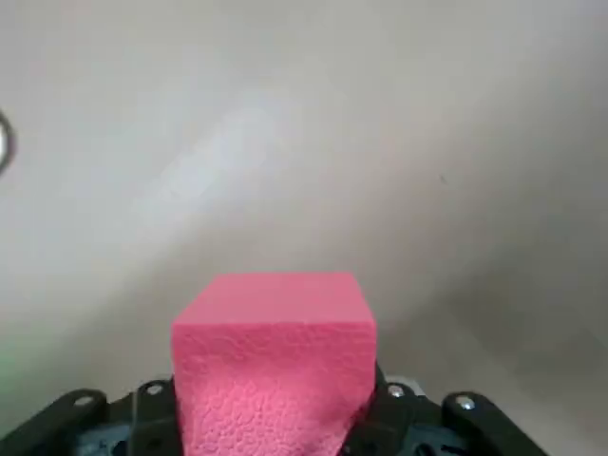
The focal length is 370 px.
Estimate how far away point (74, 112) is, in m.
0.384
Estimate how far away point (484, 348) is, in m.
0.341
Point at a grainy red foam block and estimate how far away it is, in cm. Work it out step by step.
Position in the image: (275, 349)
Endpoints: (174, 364), (373, 364)
Apparent size = 373 - 174 = 199 px
True size: about 5.9 cm
Depth = focal length * true size / apparent size = 370 * 5.9 / 199 = 11.0 cm
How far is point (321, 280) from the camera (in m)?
0.159
